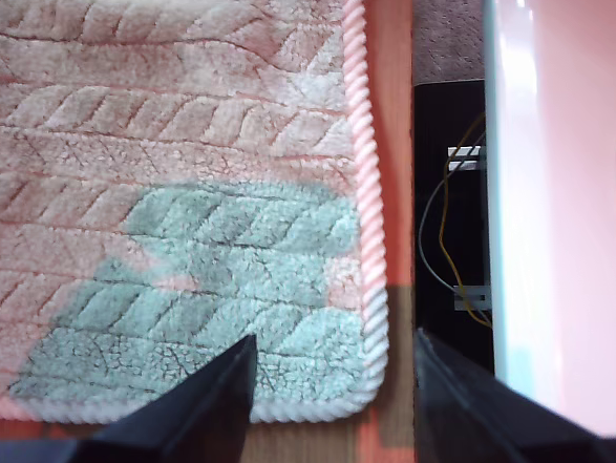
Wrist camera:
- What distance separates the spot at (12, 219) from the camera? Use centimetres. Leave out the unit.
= 21.0
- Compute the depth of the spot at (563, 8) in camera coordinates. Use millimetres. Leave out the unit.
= 195
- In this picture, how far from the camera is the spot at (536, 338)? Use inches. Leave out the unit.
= 7.1
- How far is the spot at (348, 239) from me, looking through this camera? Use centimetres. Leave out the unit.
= 19.3
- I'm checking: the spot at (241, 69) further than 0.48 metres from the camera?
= nope
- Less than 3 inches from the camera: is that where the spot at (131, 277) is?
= nope
